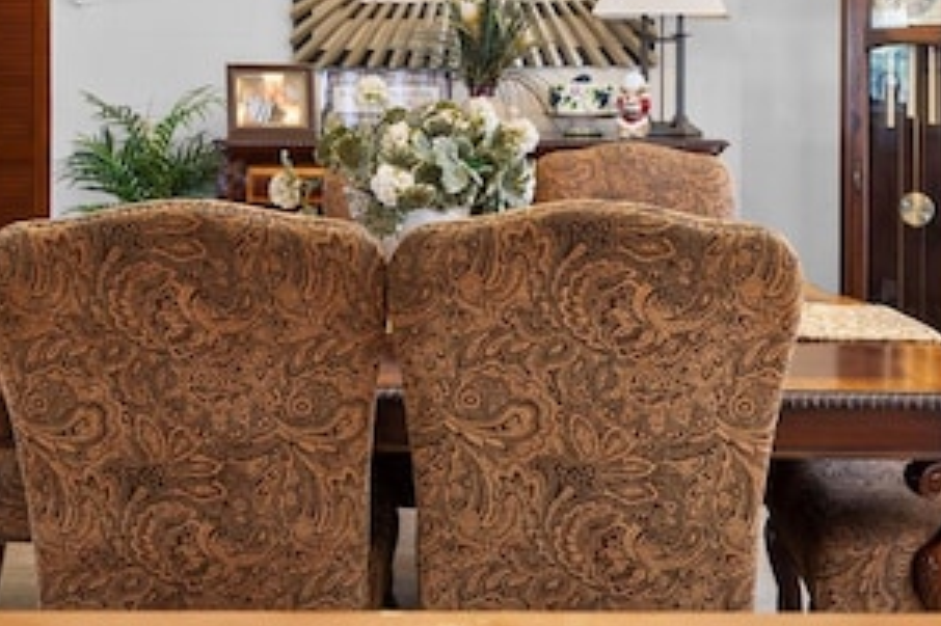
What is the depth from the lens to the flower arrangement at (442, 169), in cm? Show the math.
Edges: (318, 141), (539, 140)
Physical size across the view ≈ 38.4 cm
Apparent size = √((539 − 318)² + (141 − 140)²) = 221 px
Focal length ≈ 1290 px
Distance from the camera = focal length × physical size ÷ apparent size = 1290 × 38.4 ÷ 221 = 224.1 cm
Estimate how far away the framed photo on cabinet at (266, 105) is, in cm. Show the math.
Edges: (225, 105), (316, 105)
Physical size across the view ≈ 33.4 cm
Apparent size = 316 − 225 = 91 px
Distance from the camera = focal length × physical size ÷ apparent size = 1290 × 33.4 ÷ 91 = 473.5 cm
